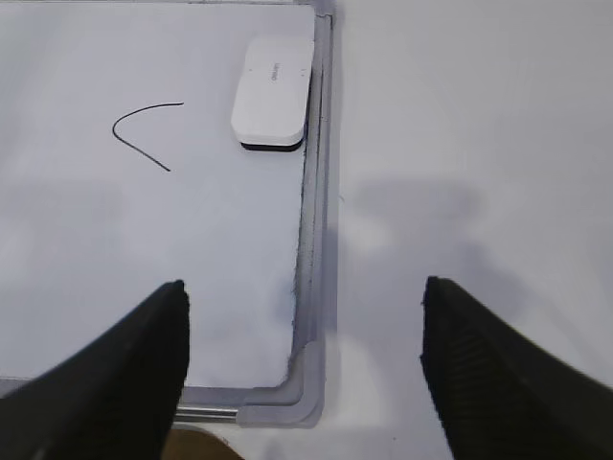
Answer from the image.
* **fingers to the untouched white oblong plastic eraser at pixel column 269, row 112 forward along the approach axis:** 30 cm
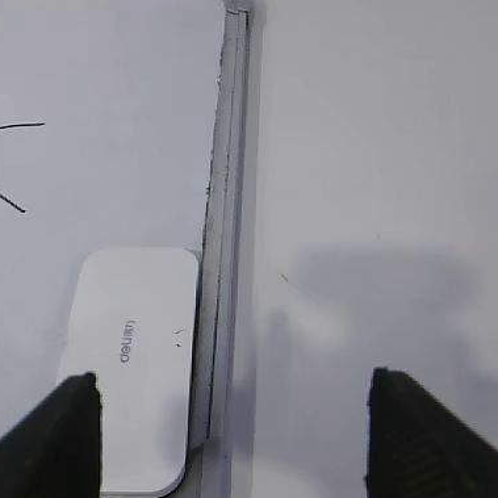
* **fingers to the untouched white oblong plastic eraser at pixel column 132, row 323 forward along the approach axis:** 18 cm
